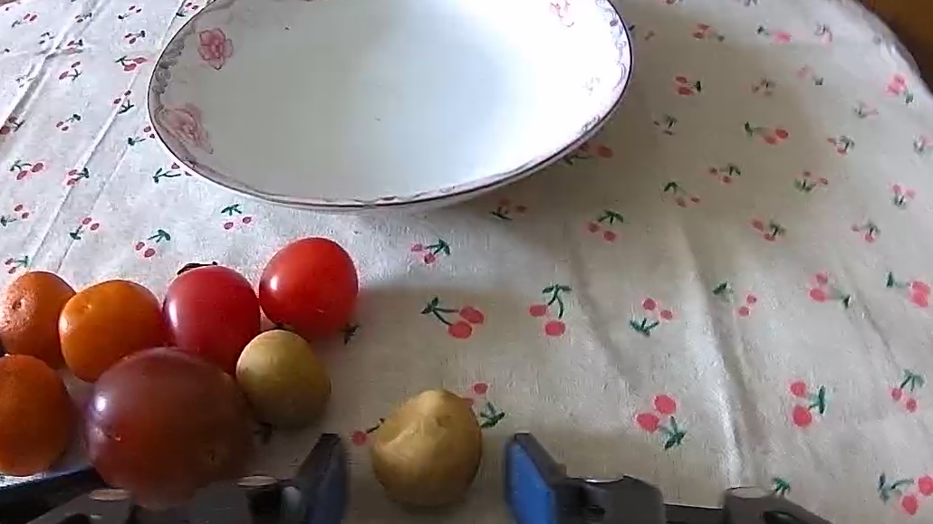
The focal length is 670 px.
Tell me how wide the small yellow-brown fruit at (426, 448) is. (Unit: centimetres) It measures about 2.7 centimetres.
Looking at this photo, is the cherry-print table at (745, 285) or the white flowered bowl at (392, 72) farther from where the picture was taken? The white flowered bowl, by depth.
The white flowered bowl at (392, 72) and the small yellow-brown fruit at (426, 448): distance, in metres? About 0.174 metres apart.
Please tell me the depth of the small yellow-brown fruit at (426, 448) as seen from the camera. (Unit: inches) 6.0 inches from the camera.
